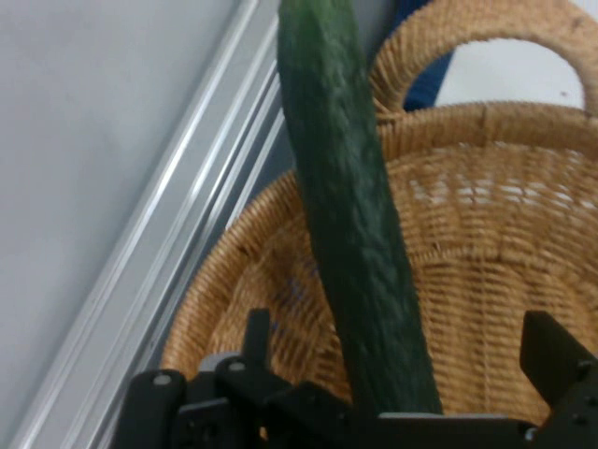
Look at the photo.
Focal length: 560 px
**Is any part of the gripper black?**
Yes, it is.

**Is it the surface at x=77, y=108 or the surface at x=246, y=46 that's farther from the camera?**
the surface at x=246, y=46

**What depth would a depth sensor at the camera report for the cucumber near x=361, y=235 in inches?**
8.3 inches

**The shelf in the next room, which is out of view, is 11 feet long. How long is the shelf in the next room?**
The shelf in the next room is 11 feet long.

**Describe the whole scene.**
A long, dark green cucumber is held up in front of a round woven wicker basket with a looped handle. Black gripper parts show along the bottom edge. To the left is a plain grey surface with a ridged metallic strip along its edge.

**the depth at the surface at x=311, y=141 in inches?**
8.4 inches

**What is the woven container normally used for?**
Holding or carrying things

